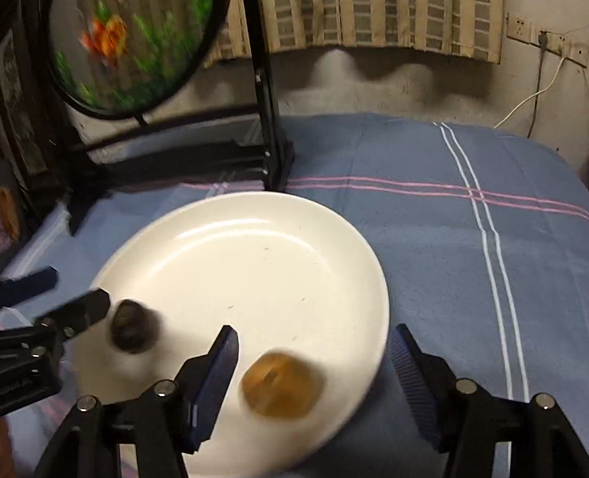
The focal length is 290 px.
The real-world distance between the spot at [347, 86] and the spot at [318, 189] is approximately 694 mm.
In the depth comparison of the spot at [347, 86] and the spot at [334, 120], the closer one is the spot at [334, 120].
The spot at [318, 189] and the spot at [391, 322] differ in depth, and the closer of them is the spot at [391, 322].
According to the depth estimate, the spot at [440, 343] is 169 mm from the camera.
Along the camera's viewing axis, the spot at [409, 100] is 800 mm out.
